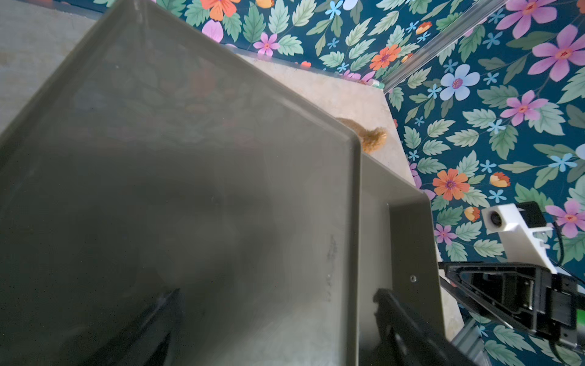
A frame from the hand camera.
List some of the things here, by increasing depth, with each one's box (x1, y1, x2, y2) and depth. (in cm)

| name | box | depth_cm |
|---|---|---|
| gray plastic bin | [0, 0, 442, 365] | 11.0 |
| brown plush toy | [337, 118, 387, 154] | 30.9 |

